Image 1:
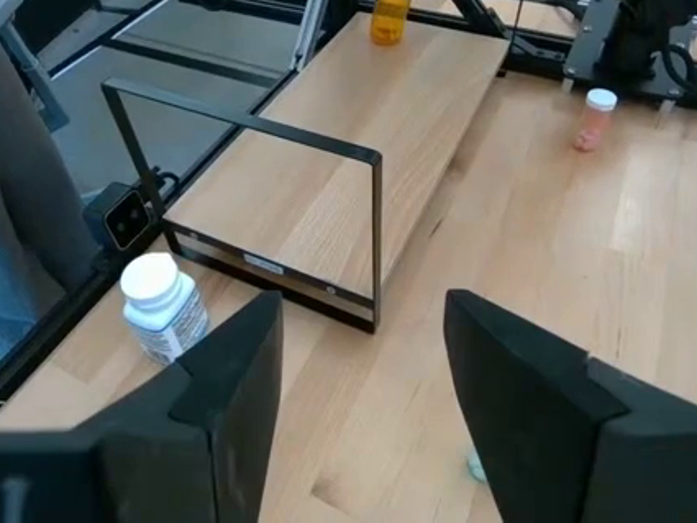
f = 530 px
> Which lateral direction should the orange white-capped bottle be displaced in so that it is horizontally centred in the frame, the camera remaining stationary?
Left.
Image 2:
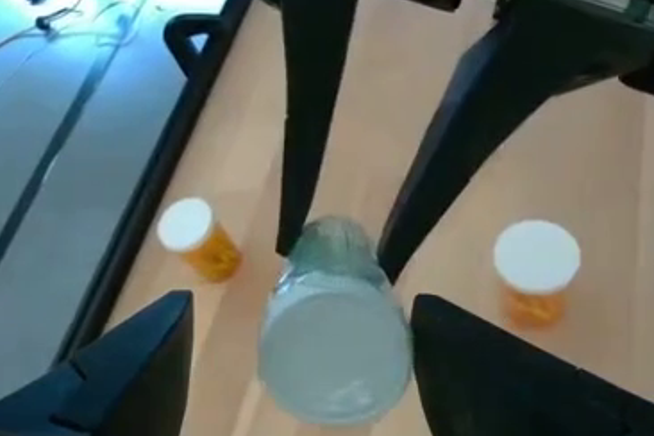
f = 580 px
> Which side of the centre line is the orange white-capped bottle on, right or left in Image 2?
Left.
